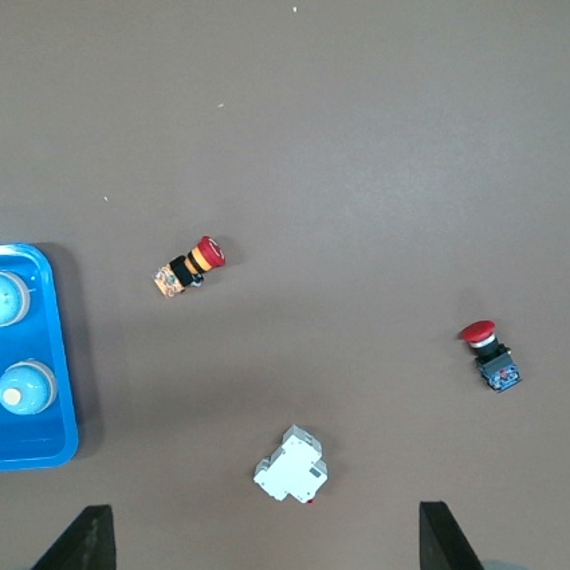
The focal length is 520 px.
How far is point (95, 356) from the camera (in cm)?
61.9
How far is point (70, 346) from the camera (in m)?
0.618
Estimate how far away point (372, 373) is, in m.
0.615
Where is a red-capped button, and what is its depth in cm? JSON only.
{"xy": [480, 329], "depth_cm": 57.7}
